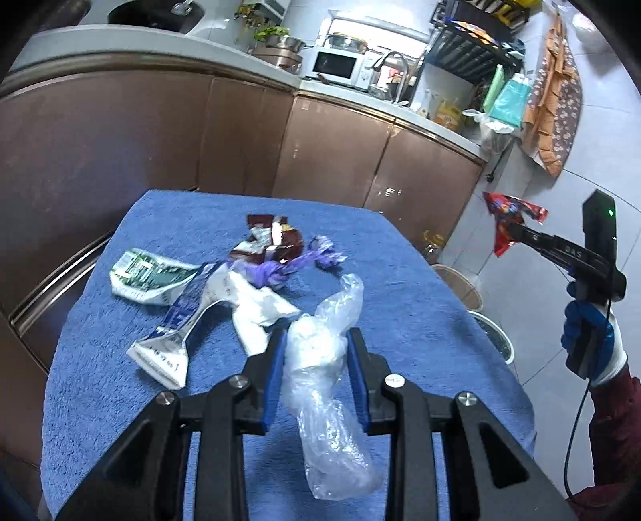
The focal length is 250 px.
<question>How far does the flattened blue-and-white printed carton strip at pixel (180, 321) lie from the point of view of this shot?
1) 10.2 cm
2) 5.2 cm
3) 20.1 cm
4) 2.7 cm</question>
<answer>3)</answer>
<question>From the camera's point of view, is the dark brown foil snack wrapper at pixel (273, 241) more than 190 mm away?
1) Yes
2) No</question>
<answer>1)</answer>
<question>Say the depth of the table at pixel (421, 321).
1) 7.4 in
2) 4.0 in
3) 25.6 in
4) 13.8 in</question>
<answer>4)</answer>
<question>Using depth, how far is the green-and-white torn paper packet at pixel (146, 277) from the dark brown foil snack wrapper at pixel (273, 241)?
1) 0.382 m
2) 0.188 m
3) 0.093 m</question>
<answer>2)</answer>
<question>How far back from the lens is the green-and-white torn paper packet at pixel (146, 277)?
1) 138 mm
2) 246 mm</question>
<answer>2)</answer>
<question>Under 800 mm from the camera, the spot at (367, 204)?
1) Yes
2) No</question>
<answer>2)</answer>
